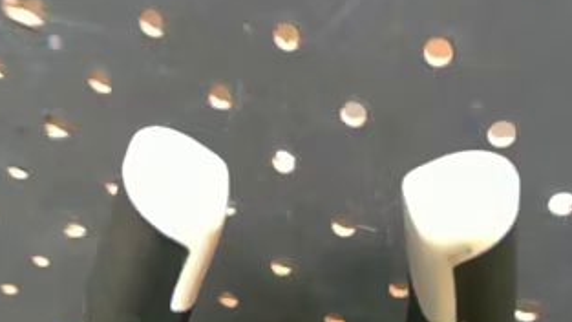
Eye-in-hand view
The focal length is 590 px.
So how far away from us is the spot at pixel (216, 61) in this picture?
About 10.7 cm
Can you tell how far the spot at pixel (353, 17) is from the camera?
About 9.6 cm
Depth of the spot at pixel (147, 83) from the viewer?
About 11.3 cm
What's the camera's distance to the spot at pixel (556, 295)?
About 10.9 cm
